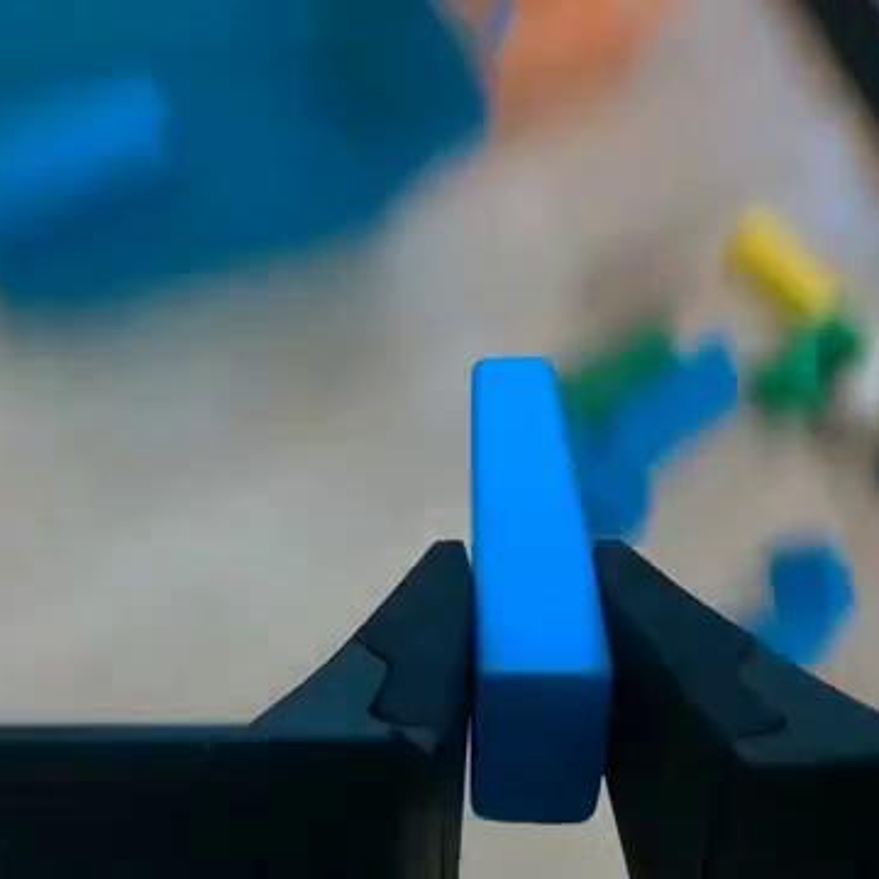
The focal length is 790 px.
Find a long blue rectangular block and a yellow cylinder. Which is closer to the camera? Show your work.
Long blue rectangular block: pixel (540, 662), depth ≈ 7.8 cm
Yellow cylinder: pixel (770, 255), depth ≈ 41.2 cm
Depths: 7.8 < 41.2
Answer: long blue rectangular block
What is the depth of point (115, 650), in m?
0.245
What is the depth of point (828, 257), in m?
0.451
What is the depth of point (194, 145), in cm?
30.2
